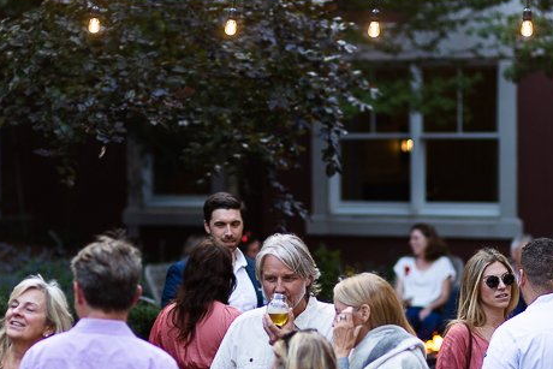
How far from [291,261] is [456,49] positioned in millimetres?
11850

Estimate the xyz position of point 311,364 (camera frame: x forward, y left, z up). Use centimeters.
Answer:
(472, -11, -58)

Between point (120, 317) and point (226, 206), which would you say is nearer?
point (120, 317)

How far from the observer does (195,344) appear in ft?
23.1

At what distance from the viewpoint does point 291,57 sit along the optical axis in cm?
1190

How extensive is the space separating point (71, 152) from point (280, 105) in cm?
190

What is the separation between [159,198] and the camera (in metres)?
20.9

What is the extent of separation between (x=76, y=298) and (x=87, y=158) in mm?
16108

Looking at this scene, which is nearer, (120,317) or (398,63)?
(120,317)

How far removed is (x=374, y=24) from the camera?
442 inches

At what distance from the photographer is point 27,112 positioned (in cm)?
1102

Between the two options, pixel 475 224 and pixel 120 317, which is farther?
pixel 475 224

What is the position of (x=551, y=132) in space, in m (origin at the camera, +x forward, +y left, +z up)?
(18.38, -3.41, 0.64)

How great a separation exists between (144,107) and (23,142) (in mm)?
10899

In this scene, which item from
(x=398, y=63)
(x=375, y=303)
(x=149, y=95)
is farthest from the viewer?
(x=398, y=63)

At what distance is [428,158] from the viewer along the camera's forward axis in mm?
19258

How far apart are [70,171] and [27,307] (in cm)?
590

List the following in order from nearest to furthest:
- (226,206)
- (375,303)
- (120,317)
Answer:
1. (120,317)
2. (375,303)
3. (226,206)

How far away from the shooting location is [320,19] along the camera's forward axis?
40.0 ft

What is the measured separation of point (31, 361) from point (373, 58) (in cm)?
1334

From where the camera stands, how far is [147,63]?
11128 mm

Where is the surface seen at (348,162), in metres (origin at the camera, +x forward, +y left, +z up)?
(19.64, -0.95, 0.29)

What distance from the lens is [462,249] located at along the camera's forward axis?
61.5ft
